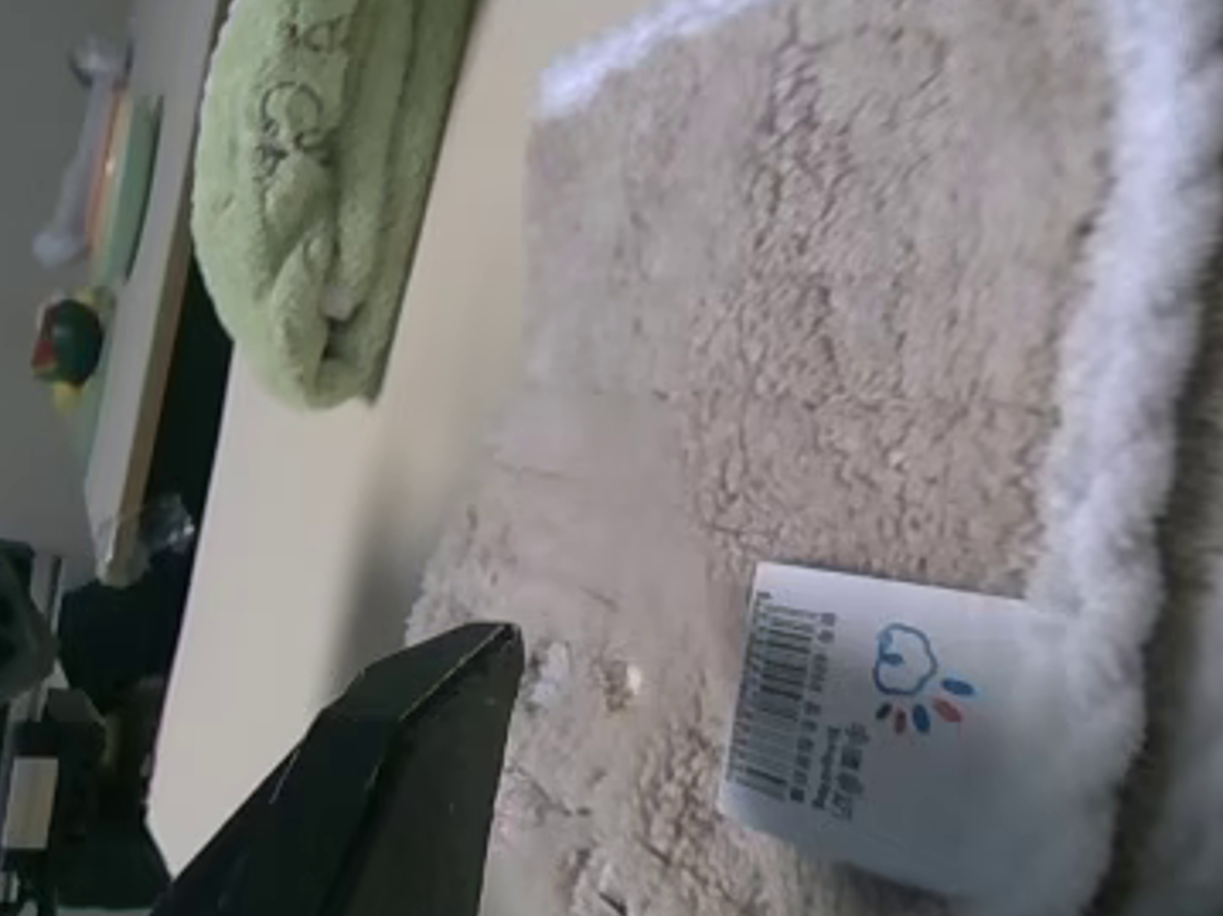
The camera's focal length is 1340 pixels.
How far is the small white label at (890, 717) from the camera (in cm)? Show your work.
Real size ≈ 2.6 cm
Opposite edges: (867, 870), (911, 584)
Size in the image = √((911 - 867)² + (870 - 584)²) = 289 px
Distance from the camera = focal length · real size / size in the image = 1340 · 2.6 / 289 = 12.1 cm
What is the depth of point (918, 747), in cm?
11.8
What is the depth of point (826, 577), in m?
0.13
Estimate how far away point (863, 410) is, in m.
0.13
